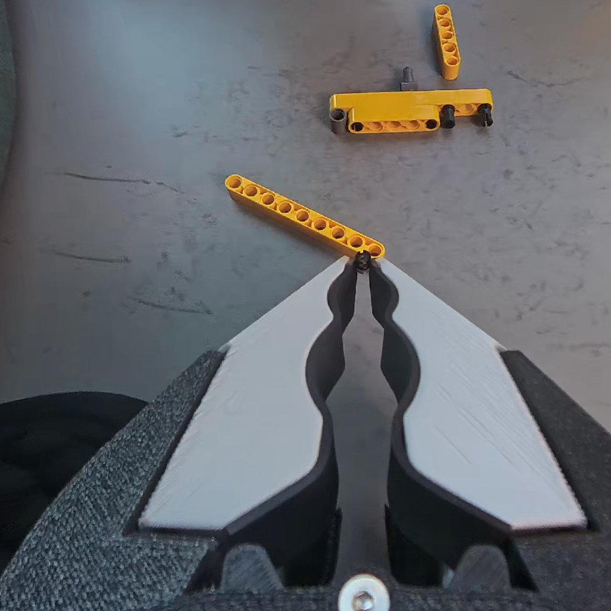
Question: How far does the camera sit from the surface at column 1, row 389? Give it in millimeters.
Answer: 181 mm.

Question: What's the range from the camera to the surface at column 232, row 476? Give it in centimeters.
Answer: 7.2 cm.

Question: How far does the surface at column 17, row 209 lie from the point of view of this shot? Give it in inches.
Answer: 8.3 in.

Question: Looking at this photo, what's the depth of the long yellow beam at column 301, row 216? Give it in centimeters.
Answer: 18.4 cm.

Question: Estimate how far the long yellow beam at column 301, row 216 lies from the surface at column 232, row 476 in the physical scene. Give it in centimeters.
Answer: 12.8 cm.

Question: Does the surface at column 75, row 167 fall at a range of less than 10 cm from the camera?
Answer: No.

